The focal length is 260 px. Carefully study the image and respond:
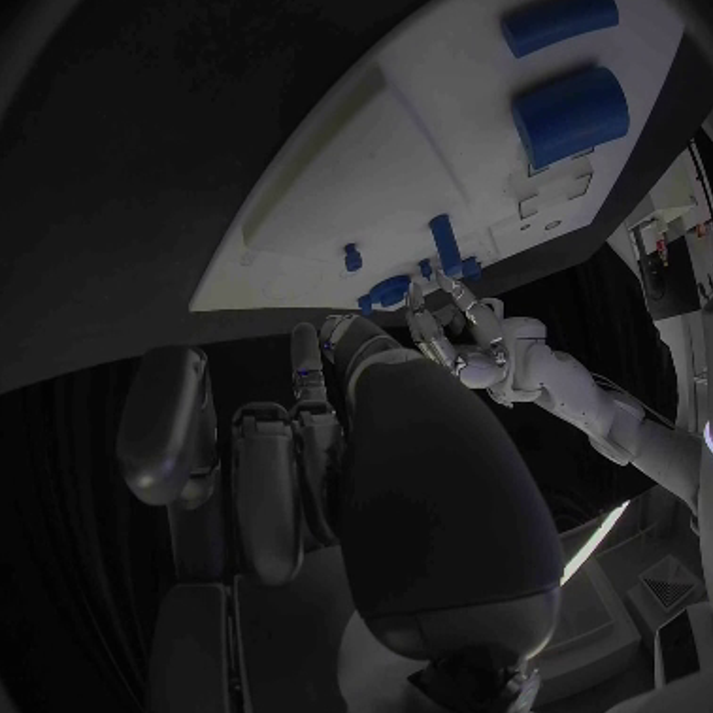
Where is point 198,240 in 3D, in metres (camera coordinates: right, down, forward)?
(-0.100, -0.061, 0.139)

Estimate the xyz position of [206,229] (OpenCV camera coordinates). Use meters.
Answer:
(-0.091, -0.065, 0.135)

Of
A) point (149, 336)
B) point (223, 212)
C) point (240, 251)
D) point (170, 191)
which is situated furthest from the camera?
point (149, 336)

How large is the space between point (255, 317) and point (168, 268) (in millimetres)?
151

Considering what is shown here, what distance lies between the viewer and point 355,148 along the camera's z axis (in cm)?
9.8

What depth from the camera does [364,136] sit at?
0.307 feet

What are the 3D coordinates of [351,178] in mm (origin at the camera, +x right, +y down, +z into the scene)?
(-3, -71, 115)

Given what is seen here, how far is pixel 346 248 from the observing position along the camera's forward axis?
178mm

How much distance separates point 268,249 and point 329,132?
71 millimetres

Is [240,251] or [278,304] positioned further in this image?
[278,304]

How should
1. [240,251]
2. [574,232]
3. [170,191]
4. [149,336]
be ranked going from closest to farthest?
[170,191] < [240,251] < [149,336] < [574,232]

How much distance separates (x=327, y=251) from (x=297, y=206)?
0.056 metres

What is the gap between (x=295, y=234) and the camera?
142mm

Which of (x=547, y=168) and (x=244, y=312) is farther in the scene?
(x=244, y=312)

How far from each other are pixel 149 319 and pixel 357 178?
202mm

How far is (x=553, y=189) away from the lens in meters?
0.151

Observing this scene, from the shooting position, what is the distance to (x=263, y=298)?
0.244 meters

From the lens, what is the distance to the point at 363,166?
111mm

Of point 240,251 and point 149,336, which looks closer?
point 240,251

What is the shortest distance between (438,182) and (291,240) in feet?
0.304

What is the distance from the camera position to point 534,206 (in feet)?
0.565

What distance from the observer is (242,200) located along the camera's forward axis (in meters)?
0.129

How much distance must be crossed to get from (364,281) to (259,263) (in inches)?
5.68
